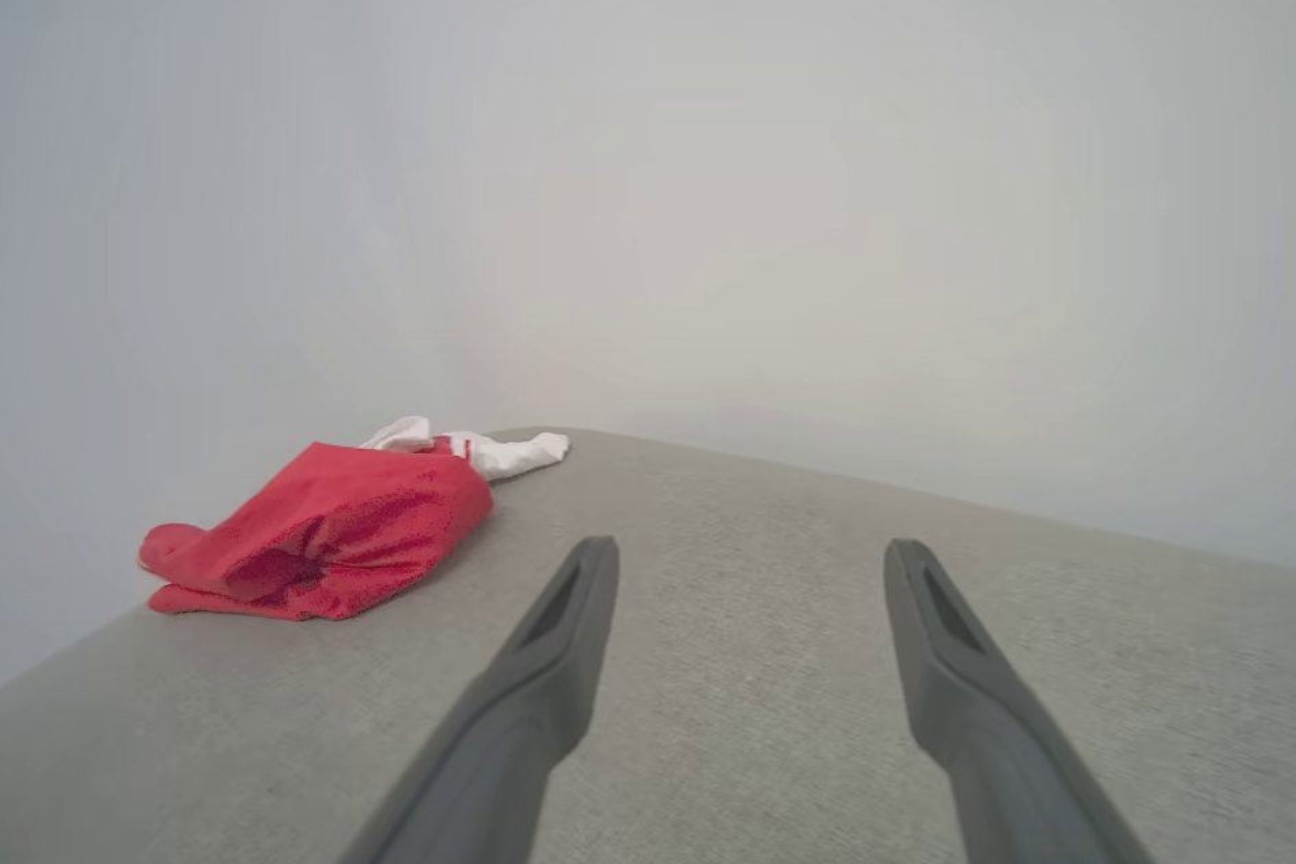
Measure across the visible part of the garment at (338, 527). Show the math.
True span ≈ 19.0 cm
Edges: (182, 611), (464, 460)
Span in pixels = √((464 - 182)² + (611 - 460)²) = 320 px
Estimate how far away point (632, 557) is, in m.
0.358
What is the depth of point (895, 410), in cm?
53.5
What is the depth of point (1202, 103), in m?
0.349
